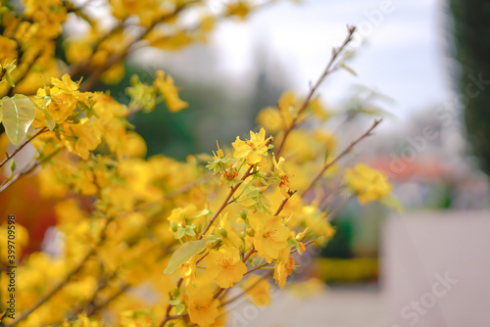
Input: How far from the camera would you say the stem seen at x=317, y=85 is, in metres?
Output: 0.539
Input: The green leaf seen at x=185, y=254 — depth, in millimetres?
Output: 418
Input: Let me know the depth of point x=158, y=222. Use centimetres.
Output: 79.3
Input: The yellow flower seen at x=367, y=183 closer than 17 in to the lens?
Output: No.
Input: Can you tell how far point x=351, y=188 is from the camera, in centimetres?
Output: 60.9
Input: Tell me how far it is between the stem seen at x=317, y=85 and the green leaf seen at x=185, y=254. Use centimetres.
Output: 21.0
